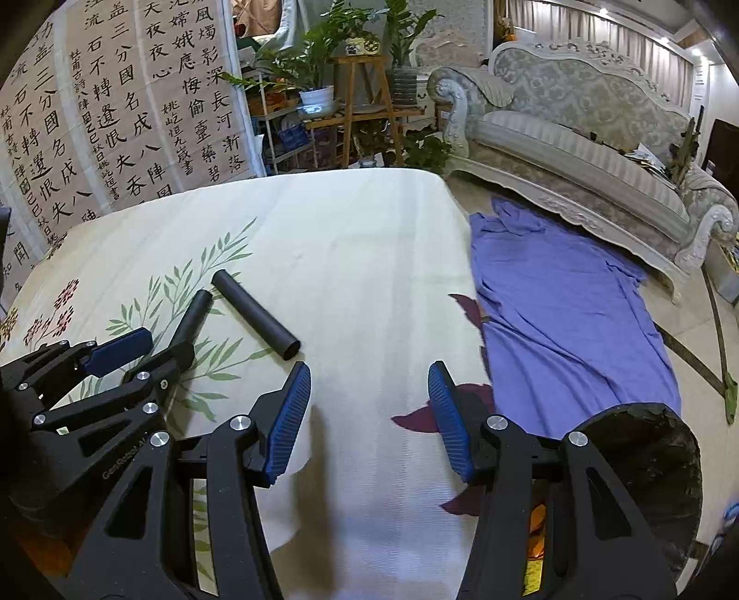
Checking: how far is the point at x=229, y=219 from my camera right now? Depth: 247 mm.
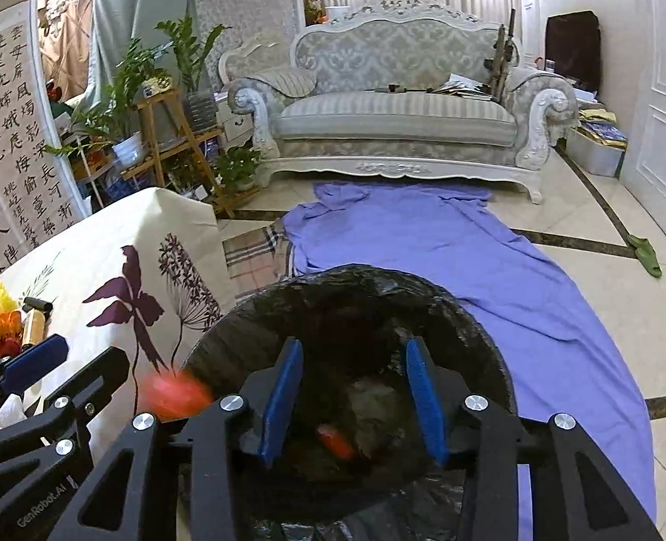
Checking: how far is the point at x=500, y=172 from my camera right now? Depth: 1312 mm.
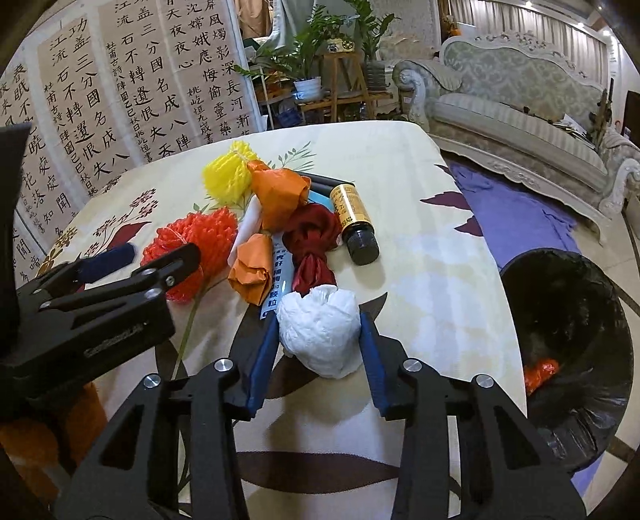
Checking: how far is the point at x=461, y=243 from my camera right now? Depth: 162 mm.
